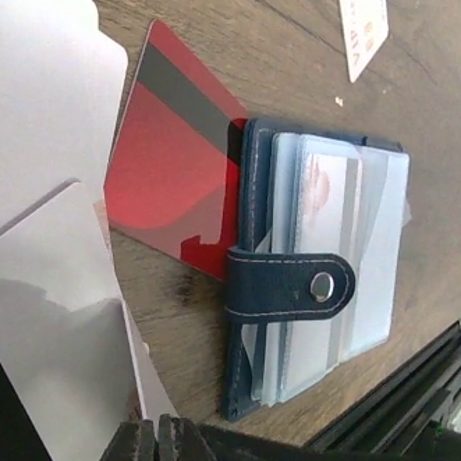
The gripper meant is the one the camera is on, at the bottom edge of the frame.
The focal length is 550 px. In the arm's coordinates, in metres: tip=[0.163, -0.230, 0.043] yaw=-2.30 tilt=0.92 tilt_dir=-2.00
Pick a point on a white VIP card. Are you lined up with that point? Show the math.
White VIP card: pixel (10, 360)
Going straight down, the gripper lands at: (32, 398)
Offset right in the picture ≈ -0.005 m
Offset up in the picture ≈ 0.010 m
Picture right, in the arm's axes = (cos(yaw), sin(yaw)) = (cos(-2.30), sin(-2.30)) = (-0.666, -0.746)
Picture up, in the arm's axes = (-sin(yaw), cos(yaw)) = (0.746, -0.666)
Move = offset right × picture right + offset up × picture up = -0.005 × (-0.666, -0.746) + 0.010 × (0.746, -0.666) = (0.011, -0.003) m
Goal = tip + move = (0.163, -0.230) + (0.011, -0.003) = (0.174, -0.233) m
Distance to move = √(0.011² + (-0.003)²) = 0.011 m
Lined up (within 0.02 m)? 0.011 < 0.02, so yes
